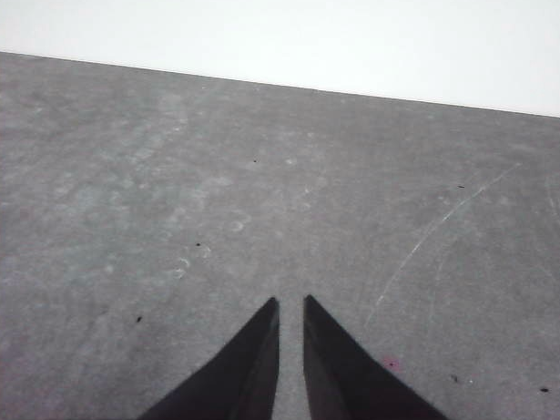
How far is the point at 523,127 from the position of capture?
63.1 centimetres

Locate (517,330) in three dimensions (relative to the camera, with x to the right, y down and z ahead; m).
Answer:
(0.164, 0.083, 0.280)

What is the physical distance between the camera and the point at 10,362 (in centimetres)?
23.2

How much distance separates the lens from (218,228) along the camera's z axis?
1.155ft

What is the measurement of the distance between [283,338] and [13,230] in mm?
230

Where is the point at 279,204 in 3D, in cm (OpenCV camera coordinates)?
(-0.1, -0.5, 39.1)

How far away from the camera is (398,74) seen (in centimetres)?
67.0

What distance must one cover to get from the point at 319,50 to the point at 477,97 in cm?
27.2

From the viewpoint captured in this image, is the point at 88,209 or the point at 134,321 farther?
the point at 88,209

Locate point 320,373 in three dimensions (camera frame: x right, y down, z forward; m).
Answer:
(0.009, 0.036, 0.090)

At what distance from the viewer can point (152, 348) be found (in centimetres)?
24.7

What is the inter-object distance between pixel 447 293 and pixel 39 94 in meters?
0.578

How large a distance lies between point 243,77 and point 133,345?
0.554 metres

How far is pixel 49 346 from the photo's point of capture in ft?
0.794

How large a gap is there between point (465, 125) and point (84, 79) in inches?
23.14

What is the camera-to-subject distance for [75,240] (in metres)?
0.323

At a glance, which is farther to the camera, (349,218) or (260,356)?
(349,218)

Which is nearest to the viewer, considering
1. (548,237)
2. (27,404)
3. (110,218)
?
(27,404)

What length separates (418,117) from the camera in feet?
2.078

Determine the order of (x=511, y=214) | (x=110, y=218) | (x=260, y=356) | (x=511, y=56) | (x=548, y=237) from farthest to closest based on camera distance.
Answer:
(x=511, y=56) → (x=511, y=214) → (x=548, y=237) → (x=110, y=218) → (x=260, y=356)

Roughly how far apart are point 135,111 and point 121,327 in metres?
0.374

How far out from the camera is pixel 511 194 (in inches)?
17.52

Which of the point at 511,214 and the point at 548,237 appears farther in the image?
the point at 511,214
